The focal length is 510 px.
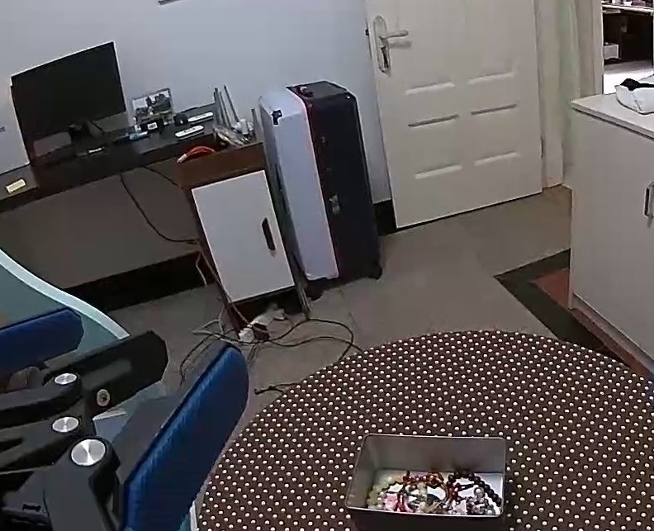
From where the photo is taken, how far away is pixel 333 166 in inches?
73.82

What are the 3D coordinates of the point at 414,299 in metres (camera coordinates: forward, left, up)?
(1.984, -0.343, -0.135)

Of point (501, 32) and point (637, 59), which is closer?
point (501, 32)

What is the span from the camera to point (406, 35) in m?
2.042

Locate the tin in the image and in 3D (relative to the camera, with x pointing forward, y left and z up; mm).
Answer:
[428, 486], at (498, -96, -237)

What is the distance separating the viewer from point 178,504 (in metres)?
0.090

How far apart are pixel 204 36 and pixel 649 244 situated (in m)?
1.878

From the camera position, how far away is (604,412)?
50.8 centimetres

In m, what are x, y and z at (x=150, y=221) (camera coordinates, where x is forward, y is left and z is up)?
(2.320, 0.848, 0.184)

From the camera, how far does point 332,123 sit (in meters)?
1.794

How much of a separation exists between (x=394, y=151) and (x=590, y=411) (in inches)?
75.51

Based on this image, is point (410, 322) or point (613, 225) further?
point (410, 322)

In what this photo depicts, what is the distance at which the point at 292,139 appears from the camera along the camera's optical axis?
1790 mm

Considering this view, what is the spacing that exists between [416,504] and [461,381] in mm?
194

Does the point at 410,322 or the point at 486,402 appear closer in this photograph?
the point at 486,402

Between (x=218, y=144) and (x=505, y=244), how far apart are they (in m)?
1.314

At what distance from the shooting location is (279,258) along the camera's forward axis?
72.84 inches

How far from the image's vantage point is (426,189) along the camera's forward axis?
241.9cm
